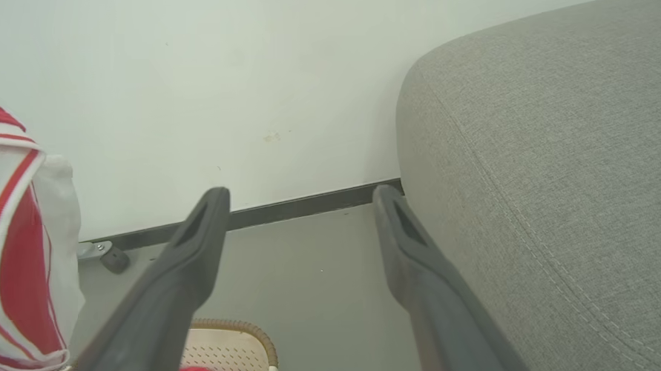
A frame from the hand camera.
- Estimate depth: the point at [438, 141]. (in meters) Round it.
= 0.37
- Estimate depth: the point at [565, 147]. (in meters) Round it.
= 0.26
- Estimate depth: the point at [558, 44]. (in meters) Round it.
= 0.37
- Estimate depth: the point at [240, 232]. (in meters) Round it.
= 0.78
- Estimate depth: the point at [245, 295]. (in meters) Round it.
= 0.65
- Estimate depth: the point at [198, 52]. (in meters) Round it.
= 0.57
